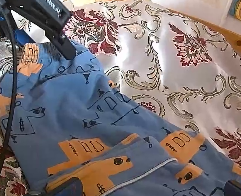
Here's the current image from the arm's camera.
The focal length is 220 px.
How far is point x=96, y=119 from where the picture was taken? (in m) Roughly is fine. About 0.25 meters.
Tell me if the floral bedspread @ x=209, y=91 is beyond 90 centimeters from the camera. No.
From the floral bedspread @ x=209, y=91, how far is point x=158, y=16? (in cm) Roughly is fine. About 25 centimeters.
